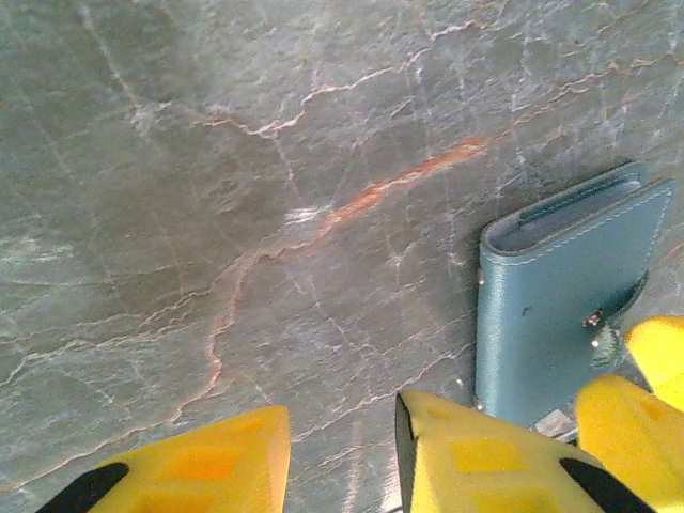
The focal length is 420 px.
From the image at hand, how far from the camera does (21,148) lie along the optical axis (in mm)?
76

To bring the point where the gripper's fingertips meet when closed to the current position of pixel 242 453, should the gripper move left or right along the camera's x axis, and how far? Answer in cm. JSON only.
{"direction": "left", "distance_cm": 1.7}

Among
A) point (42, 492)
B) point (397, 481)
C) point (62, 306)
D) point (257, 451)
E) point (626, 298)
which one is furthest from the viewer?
point (397, 481)

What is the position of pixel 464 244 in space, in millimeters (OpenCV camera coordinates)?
(42, -4, 139)

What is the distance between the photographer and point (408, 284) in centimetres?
13.7

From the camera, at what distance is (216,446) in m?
0.071

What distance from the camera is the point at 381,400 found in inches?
6.43

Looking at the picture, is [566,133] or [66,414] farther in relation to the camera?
[566,133]

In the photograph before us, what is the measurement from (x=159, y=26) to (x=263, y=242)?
0.051m

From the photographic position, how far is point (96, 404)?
0.110 meters

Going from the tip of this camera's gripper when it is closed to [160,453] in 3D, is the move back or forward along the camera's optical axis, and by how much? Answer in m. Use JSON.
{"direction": "back", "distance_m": 0.026}

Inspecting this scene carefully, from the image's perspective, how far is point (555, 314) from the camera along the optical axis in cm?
14.5

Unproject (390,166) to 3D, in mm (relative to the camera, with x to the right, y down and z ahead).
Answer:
(14, -24, 111)

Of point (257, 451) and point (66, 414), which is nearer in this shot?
point (257, 451)

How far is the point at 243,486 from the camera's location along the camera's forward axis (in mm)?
59

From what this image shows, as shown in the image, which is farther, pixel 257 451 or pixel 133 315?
pixel 133 315

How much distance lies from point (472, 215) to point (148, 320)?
0.099 meters

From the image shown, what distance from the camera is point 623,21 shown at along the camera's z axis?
0.394ft

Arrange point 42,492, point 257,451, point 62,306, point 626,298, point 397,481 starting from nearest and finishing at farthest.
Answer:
point 257,451 → point 62,306 → point 42,492 → point 626,298 → point 397,481

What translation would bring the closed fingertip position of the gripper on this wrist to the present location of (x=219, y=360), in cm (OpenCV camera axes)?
(-3.5, -0.5, 2.7)

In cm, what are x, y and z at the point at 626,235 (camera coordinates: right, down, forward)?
(9.7, -0.7, 13.9)

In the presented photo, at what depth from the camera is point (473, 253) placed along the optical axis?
143mm

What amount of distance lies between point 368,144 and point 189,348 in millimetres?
72

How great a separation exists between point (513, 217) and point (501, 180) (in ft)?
0.047

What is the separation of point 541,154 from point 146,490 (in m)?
0.135

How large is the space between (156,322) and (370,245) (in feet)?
0.200

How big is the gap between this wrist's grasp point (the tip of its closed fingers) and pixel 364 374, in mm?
59
